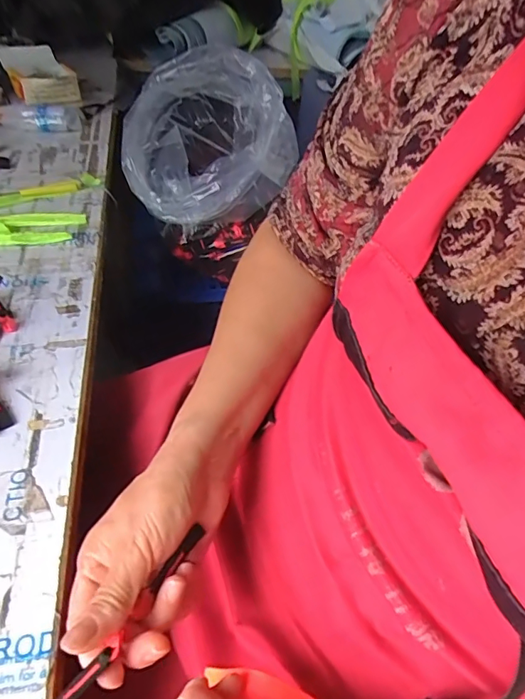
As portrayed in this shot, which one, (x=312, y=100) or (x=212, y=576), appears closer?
(x=212, y=576)

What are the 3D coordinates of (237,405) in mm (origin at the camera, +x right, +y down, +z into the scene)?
(-18, 40, 338)

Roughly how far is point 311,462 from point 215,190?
1.523ft

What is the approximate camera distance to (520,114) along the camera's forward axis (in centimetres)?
18.6

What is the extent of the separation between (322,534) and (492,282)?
0.18 m

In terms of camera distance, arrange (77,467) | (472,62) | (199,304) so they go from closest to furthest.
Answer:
(472,62) → (77,467) → (199,304)

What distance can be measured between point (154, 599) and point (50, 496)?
13.9 cm

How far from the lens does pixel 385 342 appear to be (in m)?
0.22

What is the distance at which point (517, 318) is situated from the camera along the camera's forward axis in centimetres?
20.0

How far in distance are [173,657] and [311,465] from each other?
0.563 ft

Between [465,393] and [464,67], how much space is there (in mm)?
141

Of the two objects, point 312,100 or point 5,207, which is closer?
point 5,207

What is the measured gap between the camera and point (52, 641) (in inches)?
11.87

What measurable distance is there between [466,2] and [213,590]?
383mm

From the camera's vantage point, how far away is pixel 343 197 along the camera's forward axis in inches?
11.54

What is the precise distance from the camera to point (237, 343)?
1.198 ft

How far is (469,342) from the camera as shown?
20.8 centimetres

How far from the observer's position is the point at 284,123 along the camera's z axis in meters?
0.68

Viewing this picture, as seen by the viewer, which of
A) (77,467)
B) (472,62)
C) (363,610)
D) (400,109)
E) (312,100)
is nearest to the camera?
(472,62)

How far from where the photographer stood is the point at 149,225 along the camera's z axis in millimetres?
881

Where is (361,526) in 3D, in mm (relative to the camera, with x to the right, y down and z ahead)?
(57, 102, 273)

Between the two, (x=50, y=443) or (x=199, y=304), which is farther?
(x=199, y=304)

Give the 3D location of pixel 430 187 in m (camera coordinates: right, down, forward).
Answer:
(0.073, -0.071, 0.206)
